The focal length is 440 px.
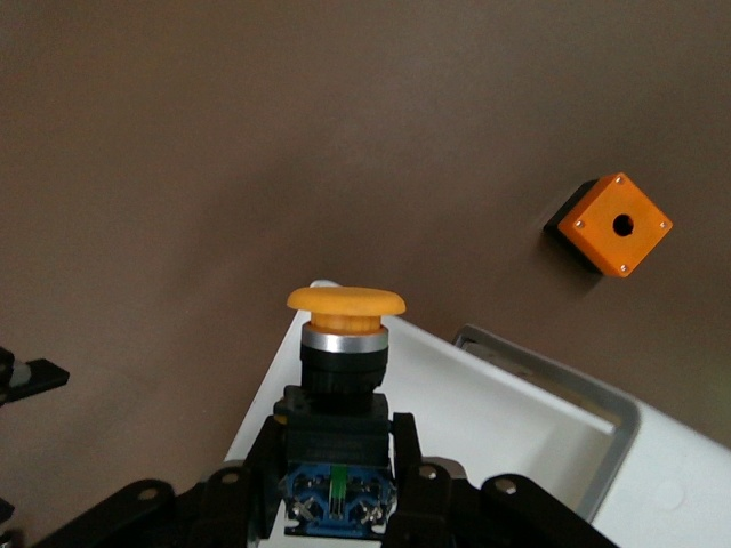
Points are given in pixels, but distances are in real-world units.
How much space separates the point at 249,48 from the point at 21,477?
52.0 centimetres

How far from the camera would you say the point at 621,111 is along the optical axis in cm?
48.4

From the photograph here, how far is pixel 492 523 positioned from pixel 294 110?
44.1 centimetres

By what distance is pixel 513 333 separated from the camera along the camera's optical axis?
1.624 ft

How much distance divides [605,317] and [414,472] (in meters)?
0.463

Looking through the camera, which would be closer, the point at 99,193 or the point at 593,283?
the point at 99,193

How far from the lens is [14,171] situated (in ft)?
1.473

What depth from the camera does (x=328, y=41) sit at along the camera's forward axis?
459 millimetres

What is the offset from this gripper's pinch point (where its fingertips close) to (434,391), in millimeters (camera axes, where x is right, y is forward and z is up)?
(52, 107, -11)

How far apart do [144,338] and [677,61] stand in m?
0.656

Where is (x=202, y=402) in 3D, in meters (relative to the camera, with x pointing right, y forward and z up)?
(-0.180, 0.480, -0.138)

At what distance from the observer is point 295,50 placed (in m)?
0.458

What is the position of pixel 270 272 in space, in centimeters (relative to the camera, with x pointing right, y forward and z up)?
(-10.5, 47.3, 0.4)

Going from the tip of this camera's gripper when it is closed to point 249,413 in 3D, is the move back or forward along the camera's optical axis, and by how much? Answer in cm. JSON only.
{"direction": "forward", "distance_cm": 10.1}

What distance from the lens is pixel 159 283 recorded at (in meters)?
0.467

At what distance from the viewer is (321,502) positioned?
13.7cm

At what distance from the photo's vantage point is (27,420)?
1.543ft

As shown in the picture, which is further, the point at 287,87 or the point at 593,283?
the point at 593,283

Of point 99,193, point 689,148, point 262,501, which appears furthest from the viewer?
point 689,148

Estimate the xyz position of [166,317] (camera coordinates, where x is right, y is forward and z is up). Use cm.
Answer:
(-21.6, 47.0, -4.5)

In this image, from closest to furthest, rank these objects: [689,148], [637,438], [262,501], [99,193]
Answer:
[262,501]
[637,438]
[99,193]
[689,148]

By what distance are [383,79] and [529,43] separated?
0.163m

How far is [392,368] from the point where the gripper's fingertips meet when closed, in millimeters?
109

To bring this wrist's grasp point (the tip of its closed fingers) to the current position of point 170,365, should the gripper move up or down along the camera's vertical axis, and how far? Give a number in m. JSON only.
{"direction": "down", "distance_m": 0.038}

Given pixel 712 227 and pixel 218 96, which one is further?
pixel 712 227

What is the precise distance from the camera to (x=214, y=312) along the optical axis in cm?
47.3

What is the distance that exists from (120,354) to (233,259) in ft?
0.521
